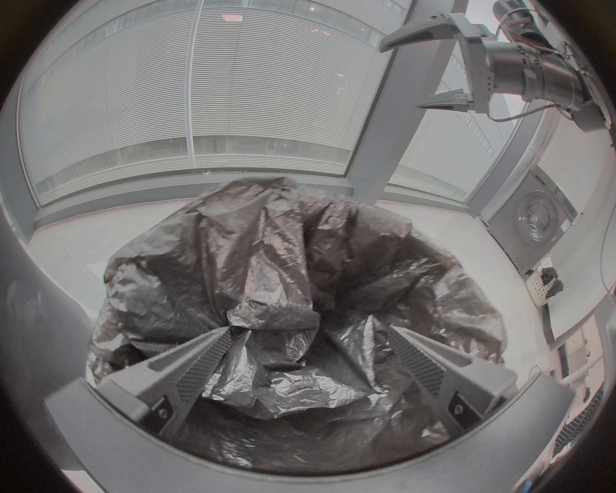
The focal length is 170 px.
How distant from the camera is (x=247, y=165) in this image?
1.584 feet

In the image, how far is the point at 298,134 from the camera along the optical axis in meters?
0.461

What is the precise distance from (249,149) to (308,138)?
193 millimetres

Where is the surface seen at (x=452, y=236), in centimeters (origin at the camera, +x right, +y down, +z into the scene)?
(76.6, -5.7, 71.9)

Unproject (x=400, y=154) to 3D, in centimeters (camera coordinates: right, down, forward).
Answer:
(27.9, -28.2, 42.9)

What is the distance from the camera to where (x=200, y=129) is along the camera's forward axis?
0.352 metres

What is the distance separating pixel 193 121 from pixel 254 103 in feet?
0.575

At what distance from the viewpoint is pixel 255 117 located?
0.387 m

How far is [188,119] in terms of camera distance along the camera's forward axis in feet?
1.044

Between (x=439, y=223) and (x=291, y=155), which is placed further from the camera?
(x=439, y=223)

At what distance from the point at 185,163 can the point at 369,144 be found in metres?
0.591

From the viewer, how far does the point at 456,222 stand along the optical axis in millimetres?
869

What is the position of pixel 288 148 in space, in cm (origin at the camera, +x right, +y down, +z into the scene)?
(-6.6, -32.0, 48.9)

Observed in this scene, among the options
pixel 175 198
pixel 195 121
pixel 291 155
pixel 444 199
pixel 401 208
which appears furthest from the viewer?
pixel 444 199

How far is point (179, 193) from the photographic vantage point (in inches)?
15.47

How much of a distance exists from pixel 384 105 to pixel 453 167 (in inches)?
28.66

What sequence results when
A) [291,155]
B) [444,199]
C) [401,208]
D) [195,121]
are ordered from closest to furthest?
[195,121] → [291,155] → [401,208] → [444,199]

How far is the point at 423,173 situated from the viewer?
28.42 inches

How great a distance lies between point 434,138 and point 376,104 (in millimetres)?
390

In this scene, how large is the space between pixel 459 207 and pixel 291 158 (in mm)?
1319

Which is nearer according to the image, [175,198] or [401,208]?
[175,198]

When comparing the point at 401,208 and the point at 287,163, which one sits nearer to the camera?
the point at 287,163

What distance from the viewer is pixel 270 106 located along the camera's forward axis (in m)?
0.373
